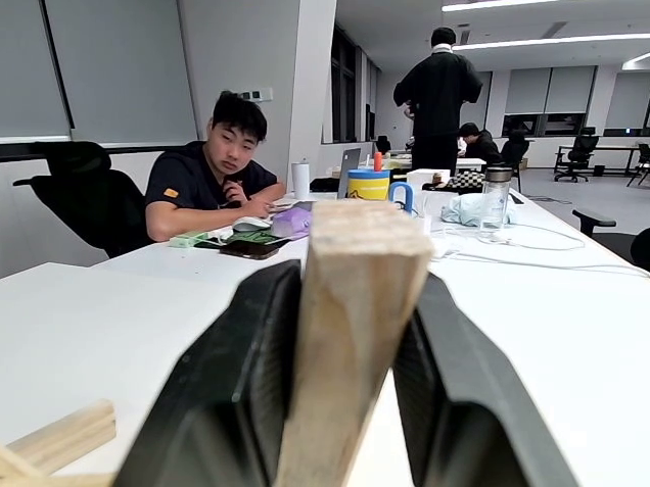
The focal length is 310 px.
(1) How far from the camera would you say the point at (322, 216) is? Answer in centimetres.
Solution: Around 7.8 cm.
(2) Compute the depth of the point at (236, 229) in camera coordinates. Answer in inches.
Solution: About 35.8 in from the camera.
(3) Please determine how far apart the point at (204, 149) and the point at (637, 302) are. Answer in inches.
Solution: approx 47.2 in
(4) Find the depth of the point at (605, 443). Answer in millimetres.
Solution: About 254 mm.
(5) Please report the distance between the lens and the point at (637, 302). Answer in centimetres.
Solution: It's roughly 48.1 cm from the lens.
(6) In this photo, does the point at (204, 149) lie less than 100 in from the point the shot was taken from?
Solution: Yes.
